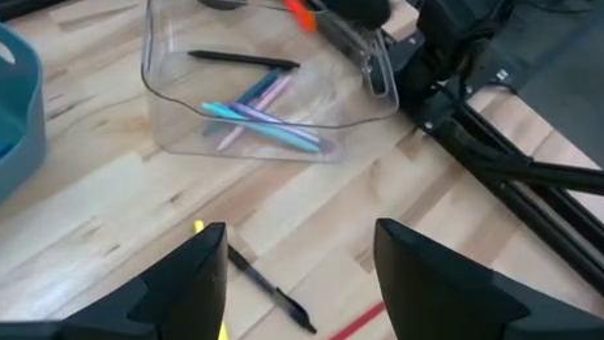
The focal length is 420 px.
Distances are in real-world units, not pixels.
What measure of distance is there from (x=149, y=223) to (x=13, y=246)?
12.1 cm

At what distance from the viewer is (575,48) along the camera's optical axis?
7.690ft

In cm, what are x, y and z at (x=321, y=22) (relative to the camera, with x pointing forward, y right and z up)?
(61.3, 2.7, 21.3)

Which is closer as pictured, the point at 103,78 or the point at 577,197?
the point at 103,78

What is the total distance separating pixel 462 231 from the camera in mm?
523

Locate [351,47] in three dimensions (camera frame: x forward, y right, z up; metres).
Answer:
(0.613, 0.069, 0.176)

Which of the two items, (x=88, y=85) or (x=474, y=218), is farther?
(x=474, y=218)

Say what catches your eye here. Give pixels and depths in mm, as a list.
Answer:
- black pen [269, 288]: 411 mm

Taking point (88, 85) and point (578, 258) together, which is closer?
point (88, 85)

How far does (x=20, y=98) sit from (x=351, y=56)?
1.377 ft

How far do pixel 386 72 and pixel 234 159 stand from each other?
0.216 metres

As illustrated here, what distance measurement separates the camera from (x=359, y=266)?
0.458 meters

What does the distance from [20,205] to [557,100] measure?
2260 mm

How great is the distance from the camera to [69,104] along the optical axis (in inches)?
17.25

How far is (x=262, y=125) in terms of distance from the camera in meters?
0.498

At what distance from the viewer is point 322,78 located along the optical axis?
0.574 metres

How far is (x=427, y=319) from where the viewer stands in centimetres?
8.1

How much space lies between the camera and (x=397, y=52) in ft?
1.895
